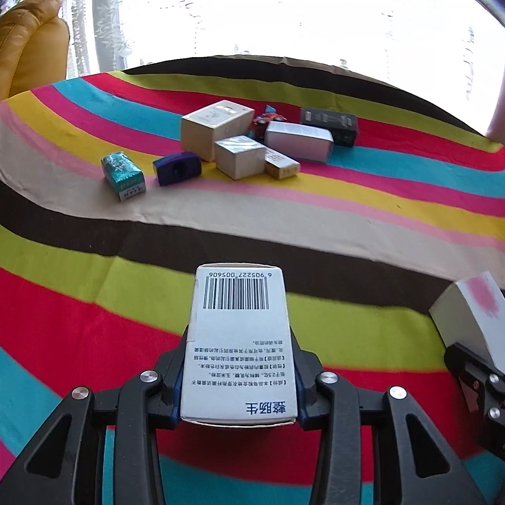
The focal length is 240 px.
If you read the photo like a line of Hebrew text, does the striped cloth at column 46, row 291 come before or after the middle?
after
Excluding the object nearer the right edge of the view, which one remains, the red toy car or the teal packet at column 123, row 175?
the teal packet
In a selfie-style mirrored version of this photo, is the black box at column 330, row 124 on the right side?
no
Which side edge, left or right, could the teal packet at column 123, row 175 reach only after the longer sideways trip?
right
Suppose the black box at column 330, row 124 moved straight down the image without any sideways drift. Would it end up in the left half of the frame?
no
